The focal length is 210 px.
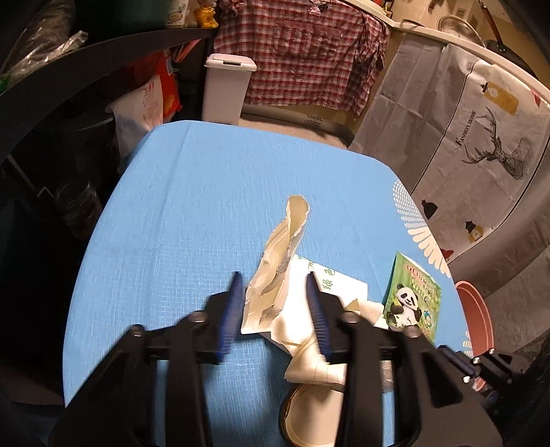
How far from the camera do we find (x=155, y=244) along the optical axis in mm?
160

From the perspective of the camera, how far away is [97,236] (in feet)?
0.470

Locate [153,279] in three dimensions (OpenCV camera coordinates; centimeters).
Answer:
(-9.5, 4.3, 14.2)

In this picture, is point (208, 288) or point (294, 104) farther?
point (294, 104)

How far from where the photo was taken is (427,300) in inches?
7.75

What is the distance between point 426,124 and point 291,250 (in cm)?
74.7

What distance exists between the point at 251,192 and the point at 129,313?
0.171 m

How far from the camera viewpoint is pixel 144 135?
346 millimetres

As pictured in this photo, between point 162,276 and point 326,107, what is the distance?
1114mm

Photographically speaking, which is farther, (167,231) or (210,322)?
(167,231)

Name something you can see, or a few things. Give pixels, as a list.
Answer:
- stag drawing (515, 164)

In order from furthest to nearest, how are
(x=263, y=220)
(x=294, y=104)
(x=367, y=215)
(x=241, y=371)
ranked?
(x=294, y=104), (x=367, y=215), (x=263, y=220), (x=241, y=371)

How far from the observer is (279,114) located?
104.4 cm

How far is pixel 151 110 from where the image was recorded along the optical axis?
0.378 metres

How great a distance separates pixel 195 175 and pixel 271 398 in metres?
0.226

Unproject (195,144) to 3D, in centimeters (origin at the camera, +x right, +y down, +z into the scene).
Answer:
(-10.8, -10.7, 25.8)

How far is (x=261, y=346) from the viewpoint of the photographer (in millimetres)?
137

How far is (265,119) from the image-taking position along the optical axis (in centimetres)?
106.7
